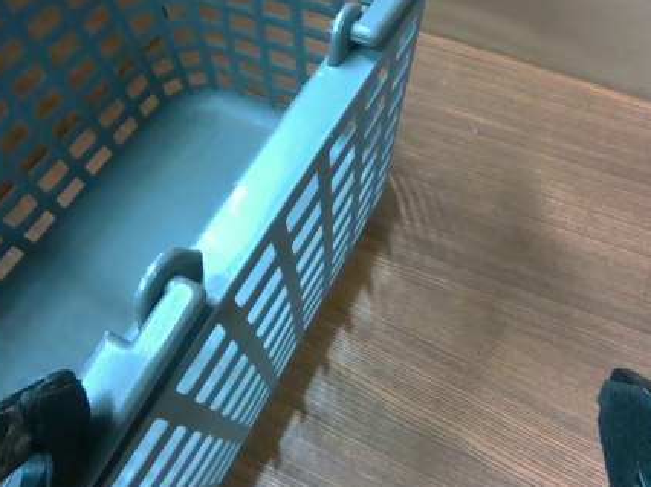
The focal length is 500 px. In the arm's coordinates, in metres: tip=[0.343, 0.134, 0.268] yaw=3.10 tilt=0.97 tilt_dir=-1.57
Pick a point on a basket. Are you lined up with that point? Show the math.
Basket: pixel (51, 55)
Spot straight below the gripper: (371, 472)
Error right in the image ~ -0.221 m
Error up in the image ~ 0.258 m
Image right, in the arm's axes = (cos(yaw), sin(yaw)) = (cos(3.10), sin(3.10)) = (-0.999, 0.042)
Image up, in the arm's axes = (-sin(yaw), cos(yaw)) = (-0.042, -0.999)
Move = error right * image right + error up * image up = -0.221 * (-0.999, 0.042) + 0.258 * (-0.042, -0.999) = (0.210, -0.267) m
Target = tip + move = (0.343, 0.134) + (0.210, -0.267) = (0.553, -0.133) m
Distance to move = sqrt(0.210**2 + (-0.267)**2) = 0.340 m
Lined up (within 0.02 m)? 0.340 >= 0.02, so no
